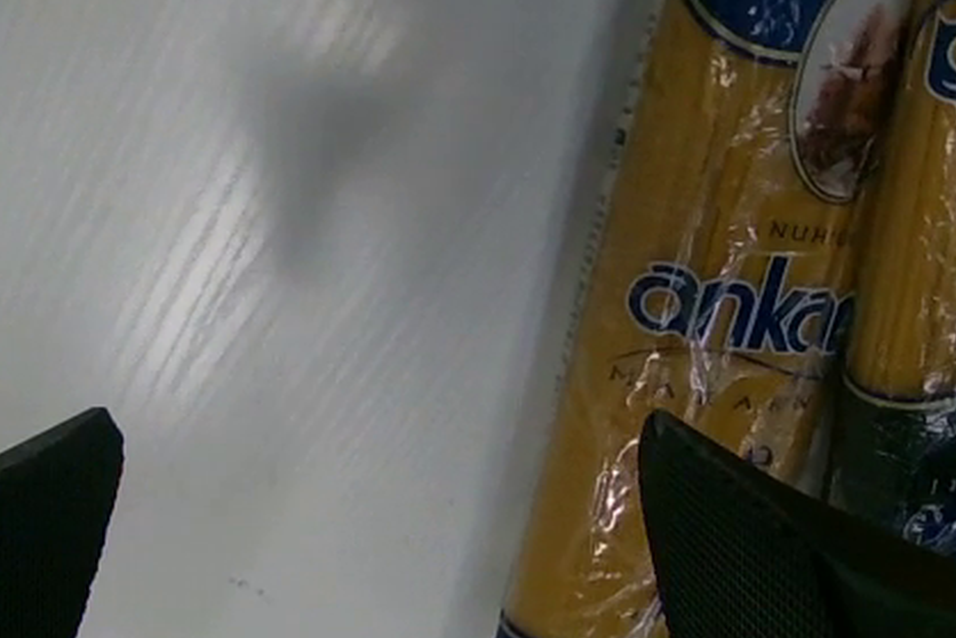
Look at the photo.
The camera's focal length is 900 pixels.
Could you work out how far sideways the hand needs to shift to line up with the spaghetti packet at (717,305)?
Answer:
It's 3 inches to the right.
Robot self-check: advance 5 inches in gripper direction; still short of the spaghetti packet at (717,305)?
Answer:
No.
